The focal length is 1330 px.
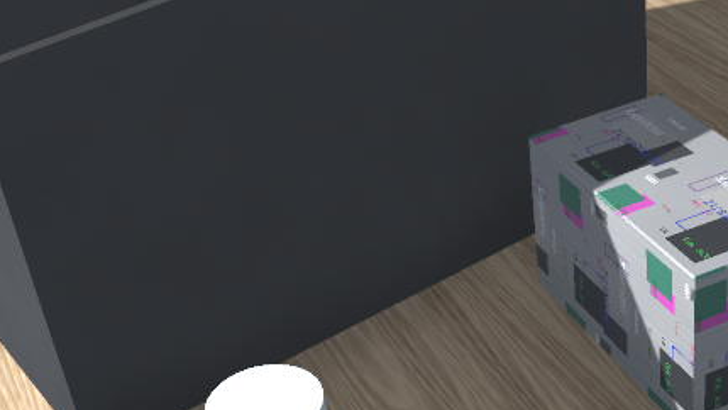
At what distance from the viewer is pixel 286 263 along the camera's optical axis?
0.544 metres

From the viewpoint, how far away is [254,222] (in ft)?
1.730

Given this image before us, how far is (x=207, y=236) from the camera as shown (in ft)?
1.695

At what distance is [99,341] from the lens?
1.663 feet

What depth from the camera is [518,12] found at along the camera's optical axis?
56.3cm

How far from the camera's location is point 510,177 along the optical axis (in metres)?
0.598

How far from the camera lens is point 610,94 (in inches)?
24.17

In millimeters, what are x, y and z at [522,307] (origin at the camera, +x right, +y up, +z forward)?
(69, -44, 574)

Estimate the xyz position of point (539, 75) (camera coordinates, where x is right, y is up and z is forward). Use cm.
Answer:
(7.7, 5.6, 58.4)

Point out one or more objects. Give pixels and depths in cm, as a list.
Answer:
- box (688, 261): 45.9 cm

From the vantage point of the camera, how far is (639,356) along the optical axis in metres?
0.512
